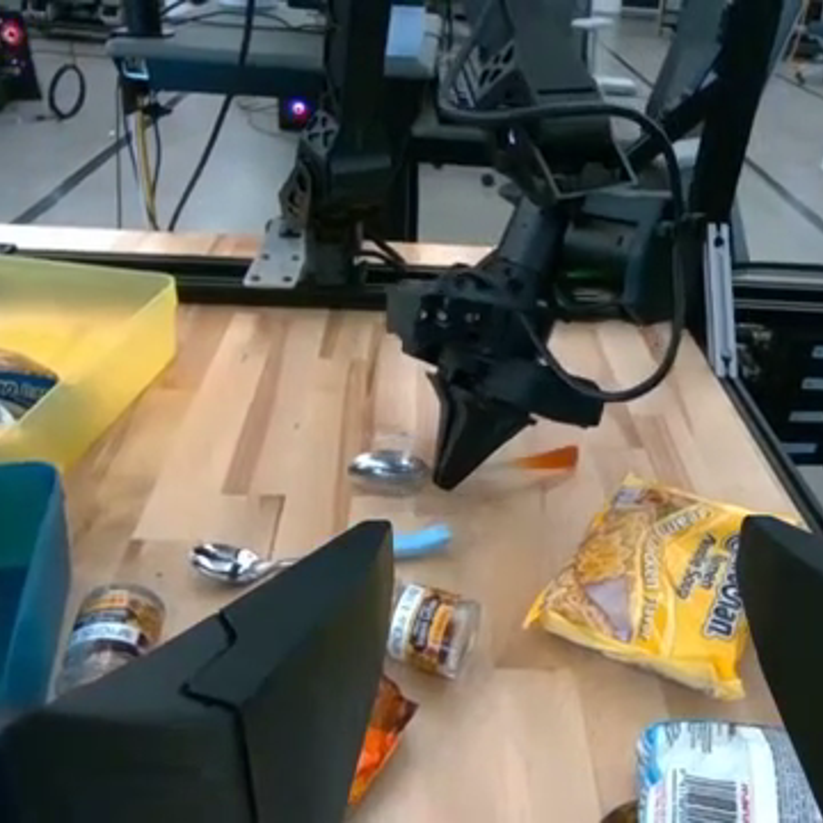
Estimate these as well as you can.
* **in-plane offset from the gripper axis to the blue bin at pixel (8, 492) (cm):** left: 28.1, down: 12.0
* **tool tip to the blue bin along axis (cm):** 26.6
